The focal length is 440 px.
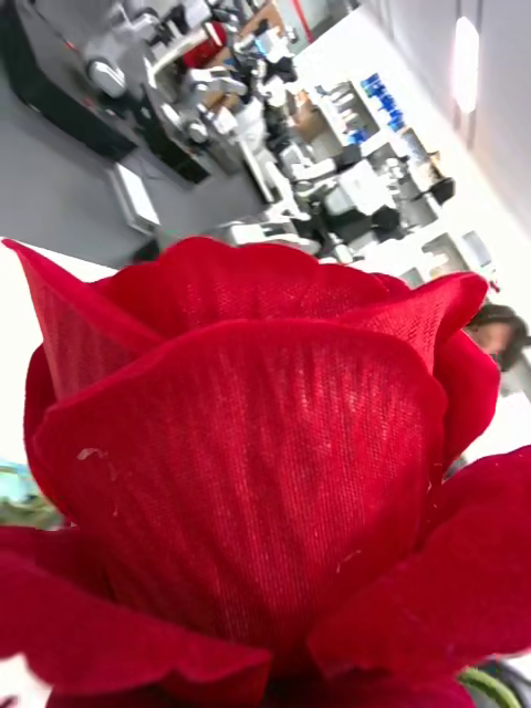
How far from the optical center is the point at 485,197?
16.238 ft

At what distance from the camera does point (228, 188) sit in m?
4.787

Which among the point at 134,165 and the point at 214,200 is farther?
the point at 214,200

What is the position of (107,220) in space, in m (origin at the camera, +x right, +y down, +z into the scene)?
(-0.792, -0.683, 2.205)

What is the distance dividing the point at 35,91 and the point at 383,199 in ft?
5.538

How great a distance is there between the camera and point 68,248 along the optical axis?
1808 mm

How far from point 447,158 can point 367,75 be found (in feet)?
4.836

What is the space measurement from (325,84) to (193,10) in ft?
13.228

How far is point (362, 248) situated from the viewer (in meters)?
2.065

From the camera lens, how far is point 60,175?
6.666 ft

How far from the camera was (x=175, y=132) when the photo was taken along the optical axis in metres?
3.451

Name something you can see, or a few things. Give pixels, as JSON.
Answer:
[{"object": "red flower", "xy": [254, 465]}]

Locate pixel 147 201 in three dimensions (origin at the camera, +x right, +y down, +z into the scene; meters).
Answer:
(-0.674, -0.891, 2.523)

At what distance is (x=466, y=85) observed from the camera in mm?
4401

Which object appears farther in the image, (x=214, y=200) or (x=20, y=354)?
(x=214, y=200)

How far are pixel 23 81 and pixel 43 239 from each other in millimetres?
892

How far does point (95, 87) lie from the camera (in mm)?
2365

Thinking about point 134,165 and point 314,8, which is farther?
point 314,8
